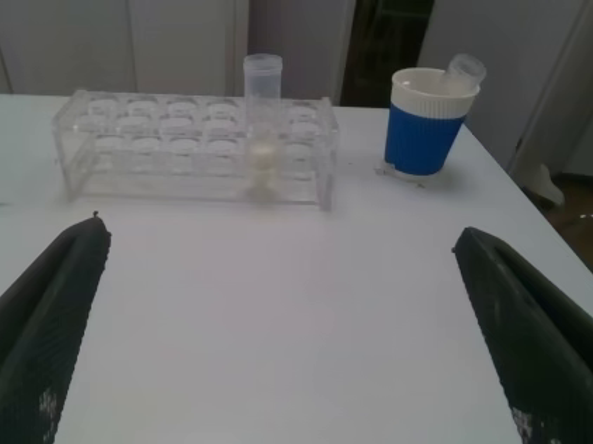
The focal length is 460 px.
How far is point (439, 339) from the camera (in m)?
0.301
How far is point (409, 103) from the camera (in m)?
0.410
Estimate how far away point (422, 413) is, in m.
0.259
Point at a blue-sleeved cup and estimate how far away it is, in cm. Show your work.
Pixel: (430, 107)
Endpoints: (395, 175), (441, 70)
Apparent span = √((441 − 395)² + (175 − 70)²) = 115 px
True span ≈ 10.6 cm
Distance = focal length × true span ÷ apparent span = 460 × 10.6 ÷ 115 = 42.4 cm
